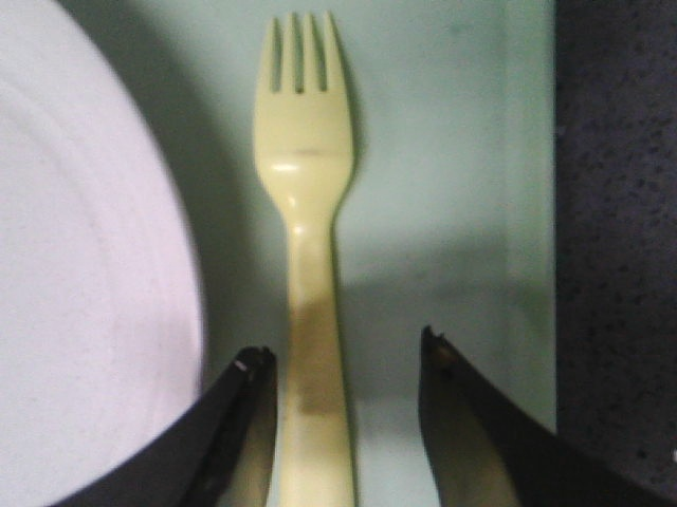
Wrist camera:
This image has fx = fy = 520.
1. What distance lies between the plate at (x=102, y=311) and the tips of the gripper? (Unit: centimeters) Just the number.
8.4
2. Work out how the tool tip must move in its own frame to touch the fork. (Unit: centimeters)
1.2 to the left, 5.3 up, 4.7 forward
